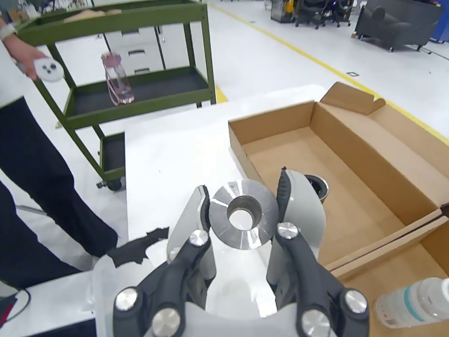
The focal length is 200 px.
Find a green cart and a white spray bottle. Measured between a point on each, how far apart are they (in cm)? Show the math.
Green cart: pixel (123, 17), depth ≈ 64.9 cm
White spray bottle: pixel (424, 302), depth ≈ 17.0 cm
Offset across the image ≈ 90.4 cm
Depth offset = 64.9 − 17.0 = 47.9 cm
Straight-line distance = √(offset across the image² + depth offset²) = √(90.4² + 47.9²) = 102.3 cm
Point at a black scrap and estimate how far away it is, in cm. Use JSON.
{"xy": [135, 246], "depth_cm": 21.5}
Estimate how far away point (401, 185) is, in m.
0.30
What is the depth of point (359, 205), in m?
0.34
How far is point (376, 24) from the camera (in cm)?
272.6
